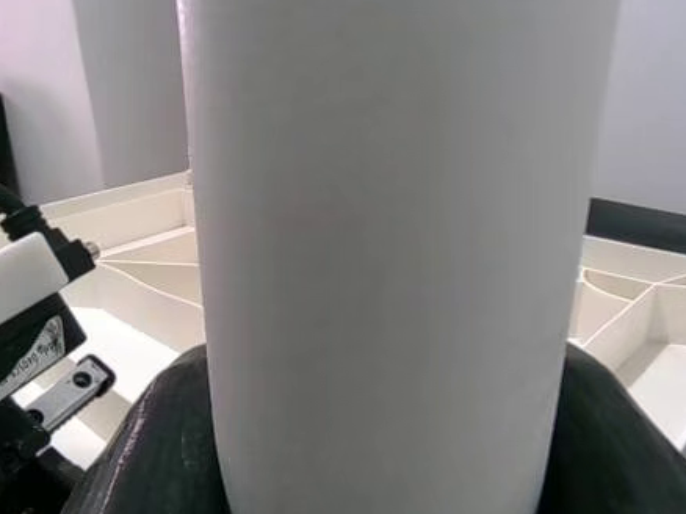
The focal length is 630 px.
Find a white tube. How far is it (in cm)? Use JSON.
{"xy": [395, 86], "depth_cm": 5.1}
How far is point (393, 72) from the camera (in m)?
0.051
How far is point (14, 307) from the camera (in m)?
0.136
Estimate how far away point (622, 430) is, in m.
0.061
